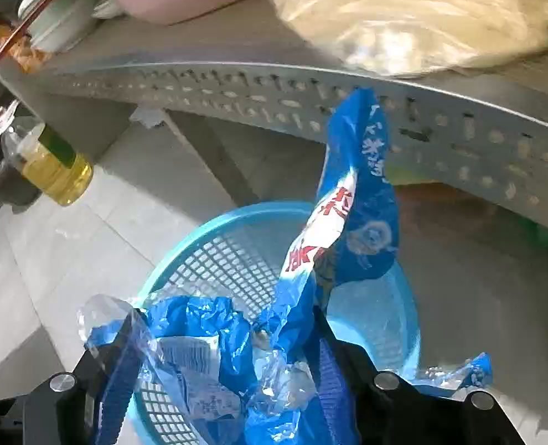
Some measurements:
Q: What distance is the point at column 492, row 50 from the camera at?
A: ~141 millimetres.
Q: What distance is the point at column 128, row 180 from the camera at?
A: ~830 millimetres.
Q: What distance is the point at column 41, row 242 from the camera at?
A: ~848 millimetres.
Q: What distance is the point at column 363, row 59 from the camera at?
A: ~172 millimetres.
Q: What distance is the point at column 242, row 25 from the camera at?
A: ~249 millimetres.
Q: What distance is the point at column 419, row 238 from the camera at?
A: ~480 millimetres.
